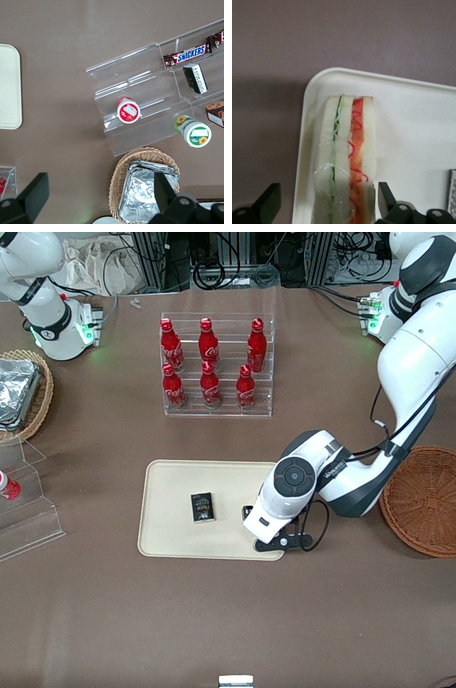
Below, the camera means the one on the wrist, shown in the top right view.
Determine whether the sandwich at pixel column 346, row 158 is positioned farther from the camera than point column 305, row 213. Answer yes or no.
no
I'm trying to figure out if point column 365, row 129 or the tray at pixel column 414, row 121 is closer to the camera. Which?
Point column 365, row 129 is in front.
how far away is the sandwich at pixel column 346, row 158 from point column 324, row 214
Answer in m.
0.045 m
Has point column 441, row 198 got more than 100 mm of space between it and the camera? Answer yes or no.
yes
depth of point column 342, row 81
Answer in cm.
I'd estimate 19.7 cm.
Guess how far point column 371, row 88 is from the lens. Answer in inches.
Around 7.9 in.
